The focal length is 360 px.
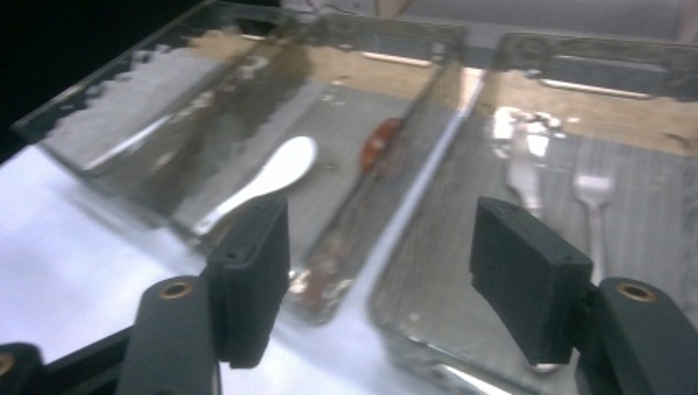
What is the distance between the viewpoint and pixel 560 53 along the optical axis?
28.5 cm

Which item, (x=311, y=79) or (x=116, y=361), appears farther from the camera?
(x=311, y=79)

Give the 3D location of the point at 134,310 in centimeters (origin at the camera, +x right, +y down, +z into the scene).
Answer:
(-17.0, 8.9, 28.1)

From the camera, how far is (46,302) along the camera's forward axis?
0.991 ft

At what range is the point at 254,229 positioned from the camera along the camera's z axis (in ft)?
0.261

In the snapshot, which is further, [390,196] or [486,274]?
[390,196]

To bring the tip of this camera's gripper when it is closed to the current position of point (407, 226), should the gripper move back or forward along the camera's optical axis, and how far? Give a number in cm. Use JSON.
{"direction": "forward", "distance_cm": 8.2}

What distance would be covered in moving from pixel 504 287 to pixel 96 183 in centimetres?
30.9

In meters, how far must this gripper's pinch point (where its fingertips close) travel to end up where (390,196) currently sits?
0.157

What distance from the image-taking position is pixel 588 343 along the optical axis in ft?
0.216

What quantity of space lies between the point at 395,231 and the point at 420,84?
6.70 inches

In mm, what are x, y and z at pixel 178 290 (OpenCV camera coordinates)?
(-32, 17, 66)

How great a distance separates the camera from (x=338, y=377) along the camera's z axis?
0.734 ft

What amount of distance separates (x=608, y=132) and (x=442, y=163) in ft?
0.590

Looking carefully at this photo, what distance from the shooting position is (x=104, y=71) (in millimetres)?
378

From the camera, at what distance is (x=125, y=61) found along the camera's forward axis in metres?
0.392

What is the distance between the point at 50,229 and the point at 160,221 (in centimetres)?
20.6

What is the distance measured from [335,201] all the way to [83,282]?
0.229 metres

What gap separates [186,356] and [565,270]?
0.066 metres

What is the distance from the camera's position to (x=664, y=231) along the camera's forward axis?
24.1 centimetres

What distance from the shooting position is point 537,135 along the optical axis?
1.016 feet

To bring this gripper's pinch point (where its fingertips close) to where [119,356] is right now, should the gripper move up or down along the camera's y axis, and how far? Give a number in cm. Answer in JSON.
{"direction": "down", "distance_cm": 2.1}

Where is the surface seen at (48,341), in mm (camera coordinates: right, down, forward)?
(-235, 113, 278)

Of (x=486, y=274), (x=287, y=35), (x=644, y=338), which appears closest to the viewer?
(x=644, y=338)

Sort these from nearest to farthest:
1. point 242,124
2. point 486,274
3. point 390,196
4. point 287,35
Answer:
point 486,274, point 390,196, point 242,124, point 287,35

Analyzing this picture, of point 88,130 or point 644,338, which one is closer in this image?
point 644,338

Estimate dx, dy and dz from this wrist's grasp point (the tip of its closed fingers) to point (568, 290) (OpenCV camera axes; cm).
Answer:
(3.3, 1.1, -4.4)
